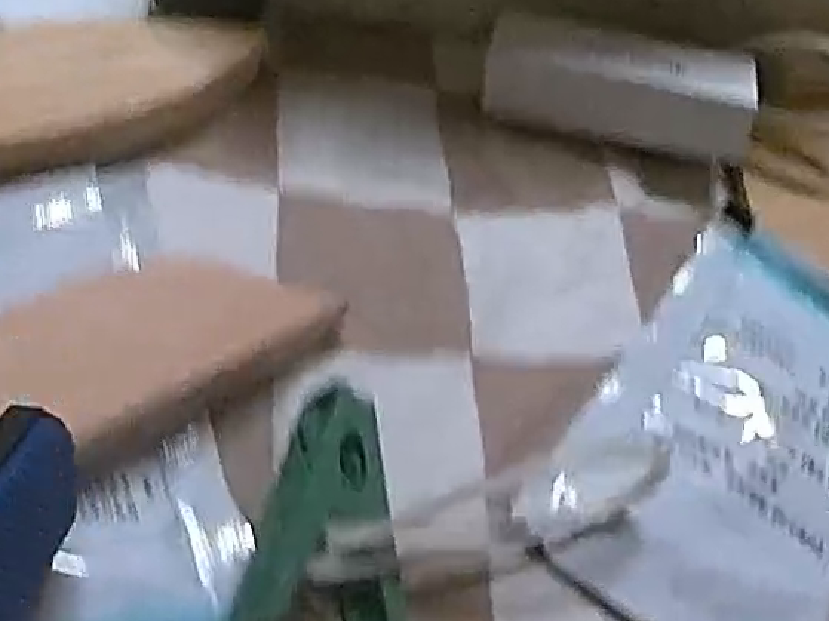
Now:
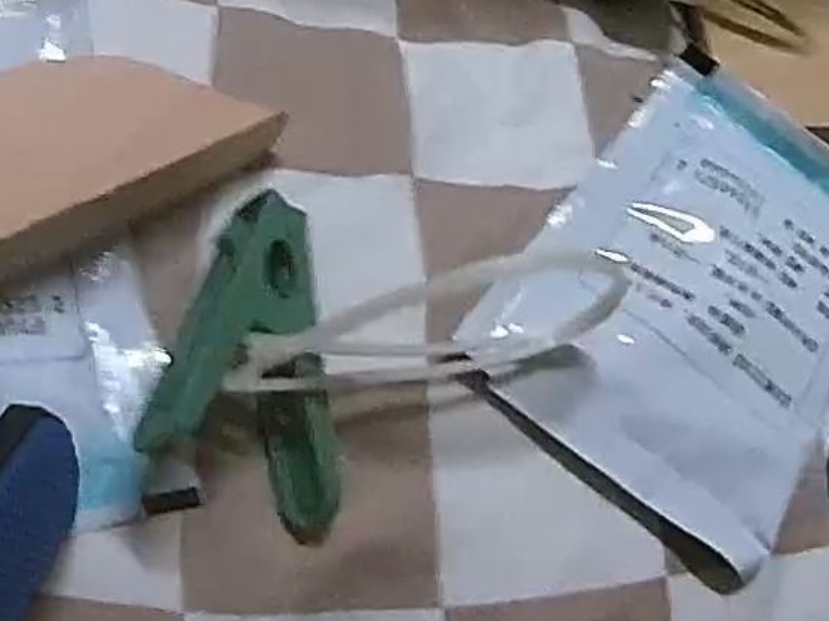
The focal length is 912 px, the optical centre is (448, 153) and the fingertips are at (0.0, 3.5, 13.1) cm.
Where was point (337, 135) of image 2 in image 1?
[398, 316]
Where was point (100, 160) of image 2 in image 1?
[177, 352]
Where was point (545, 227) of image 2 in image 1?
[596, 398]
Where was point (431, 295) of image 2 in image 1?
[492, 490]
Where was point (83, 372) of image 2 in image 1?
[175, 549]
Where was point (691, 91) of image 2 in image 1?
[732, 248]
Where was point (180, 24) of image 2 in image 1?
[243, 214]
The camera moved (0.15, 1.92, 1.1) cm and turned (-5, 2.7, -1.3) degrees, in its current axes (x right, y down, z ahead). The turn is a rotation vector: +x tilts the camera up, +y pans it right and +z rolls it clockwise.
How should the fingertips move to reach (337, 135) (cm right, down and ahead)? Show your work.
Same point in image 1: (398, 316)
Lens distortion: small
Corrected for the turn = (398, 316) rotated by (5, -2.7, 1.3) degrees = (353, 234)
Disparity in y = 234 - 135 = 99 px
Pixels from centre = 234 - 153 = 81 px
Depth = (focal length * move down - pixels from centre * move ahead) / disparity = (912 * 1.92 - 81 * 1.1) / 99 = (1751.04 - 89.1) / 99 = 1661.94 / 99 = 16.8 cm
Right of the camera = (x - centre x) * depth / focal length = (337 - 448) * 16.8 / 912 = -2.0 cm
Down from the camera = (y - centre y) * depth / focal length = (135 - 153) * 16.8 / 912 = -0.3 cm
From the fingertips = (right, down, depth) - fingertips = (-2.0, -0.3, 16.8) - (0.0, 3.5, 13.1) = (-2.0, -3.8, 3.7) cm
Is that point where the fingertips would close? no
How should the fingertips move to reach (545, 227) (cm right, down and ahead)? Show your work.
Same point in image 1: (596, 398)
Lens distortion: too large to triangulate
Depth by eye: about 16.4 cm
Right of the camera = (x - centre x) * depth / focal length = (545 - 448) * 16.4 / 912 = 1.7 cm
Down from the camera = (y - centre y) * depth / focal length = (227 - 153) * 16.4 / 912 = 1.3 cm
From the fingertips = (right, down, depth) - fingertips = (1.7, 1.3, 16.4) - (0.0, 3.5, 13.1) = (1.7, -2.2, 3.3) cm
Is that point where the fingertips would close? no
